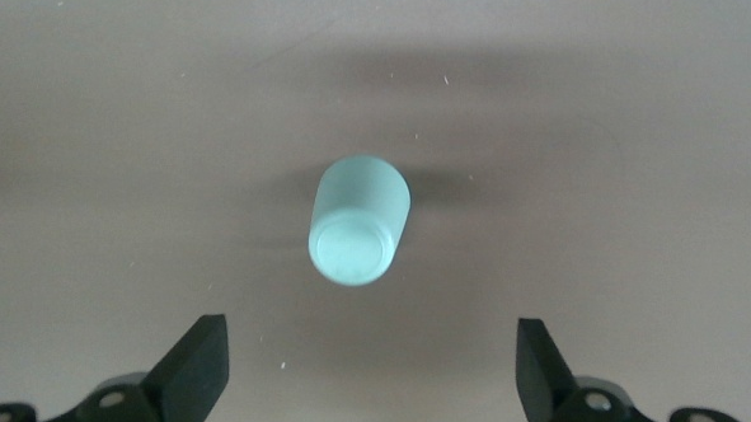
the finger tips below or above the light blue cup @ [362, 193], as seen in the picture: Below.
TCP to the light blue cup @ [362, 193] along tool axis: 17 cm.
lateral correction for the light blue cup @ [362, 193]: Left.
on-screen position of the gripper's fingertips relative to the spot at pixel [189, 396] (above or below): Above.
